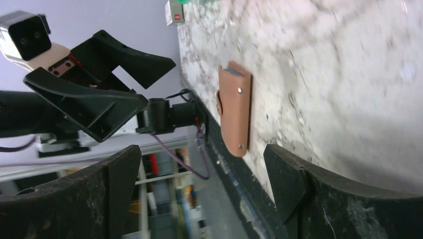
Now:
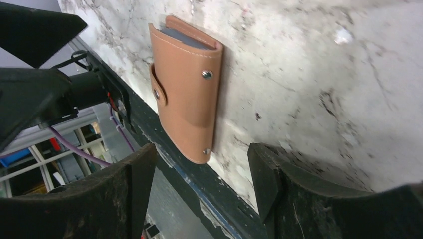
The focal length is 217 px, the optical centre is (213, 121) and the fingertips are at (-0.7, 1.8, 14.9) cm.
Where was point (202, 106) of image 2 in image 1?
[238, 111]
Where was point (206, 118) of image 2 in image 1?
[240, 120]
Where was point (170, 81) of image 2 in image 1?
[225, 99]
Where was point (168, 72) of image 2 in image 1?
[225, 94]
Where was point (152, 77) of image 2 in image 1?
[217, 98]
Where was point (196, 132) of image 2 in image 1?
[236, 132]
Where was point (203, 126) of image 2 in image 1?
[238, 126]
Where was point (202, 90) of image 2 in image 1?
[238, 101]
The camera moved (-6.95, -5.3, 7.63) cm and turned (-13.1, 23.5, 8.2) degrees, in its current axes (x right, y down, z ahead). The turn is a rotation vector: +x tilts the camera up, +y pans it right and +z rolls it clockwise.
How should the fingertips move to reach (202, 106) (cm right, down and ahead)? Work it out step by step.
Match in image 1: (238, 111)
Lens distortion: small
With the camera's turn undone = (238, 111) rotated by (13.1, -23.5, -8.2) degrees = (140, 61)
Parallax in x = 140 - 202 = -62 px
Pixels from centre = 140 - 213 = -73 px
Depth = (focal length · move right - pixels from centre · move ahead) / parallax = (217 · (-6.95) - (-73) · 7.63) / (-62) = (-1508.15 - (-556.99)) / (-62) = -951.16 / (-62) = 15.3 cm
Right of the camera = (x - centre x) · depth / focal length = (202 - 213) · 15.3 / 217 = -0.8 cm
Down from the camera = (y - centre y) · depth / focal length = (106 - 121) · 15.3 / 217 = -1.1 cm
From the fingertips = (right, down, depth) - fingertips = (-0.8, -1.1, 15.3) - (-0.7, 1.8, 14.9) = (-0.1, -2.9, 0.4) cm
Between the fingers? no
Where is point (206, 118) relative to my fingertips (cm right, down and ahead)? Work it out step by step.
Match in image 1: (240, 120)
Lens distortion: small
With the camera's turn undone = (240, 120) rotated by (13.1, -23.5, -8.2) degrees = (144, 71)
Parallax in x = 144 - 206 = -62 px
Pixels from centre = 144 - 213 = -69 px
Depth = (focal length · move right - pixels from centre · move ahead) / parallax = (217 · (-6.95) - (-69) · 7.63) / (-62) = (-1508.15 - (-526.47)) / (-62) = -981.68 / (-62) = 15.8 cm
Right of the camera = (x - centre x) · depth / focal length = (206 - 213) · 15.8 / 217 = -0.5 cm
Down from the camera = (y - centre y) · depth / focal length = (118 - 121) · 15.8 / 217 = -0.2 cm
From the fingertips = (right, down, depth) - fingertips = (-0.5, -0.2, 15.8) - (-0.7, 1.8, 14.9) = (0.2, -2.0, 0.9) cm
Between the fingers? no
